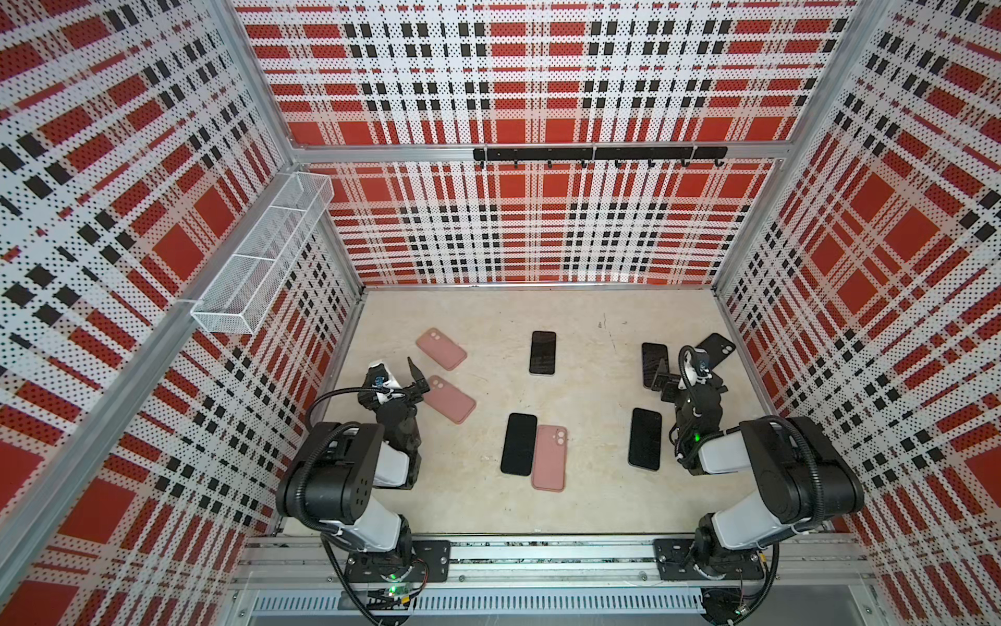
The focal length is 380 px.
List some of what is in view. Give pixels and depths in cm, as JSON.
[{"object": "black phone", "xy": [542, 347], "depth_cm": 107.7}, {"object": "white wire mesh basket", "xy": [245, 290], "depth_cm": 71.1}]
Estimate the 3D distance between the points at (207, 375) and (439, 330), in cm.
54.7
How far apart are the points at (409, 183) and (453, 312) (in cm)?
38.8
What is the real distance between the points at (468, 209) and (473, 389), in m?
0.49
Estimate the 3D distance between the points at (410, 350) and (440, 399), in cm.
18.1
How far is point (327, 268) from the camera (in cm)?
111.6
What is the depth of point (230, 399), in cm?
73.7
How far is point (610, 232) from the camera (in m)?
1.14
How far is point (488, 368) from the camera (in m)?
1.05
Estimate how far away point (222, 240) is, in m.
0.72
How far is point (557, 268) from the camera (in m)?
1.26
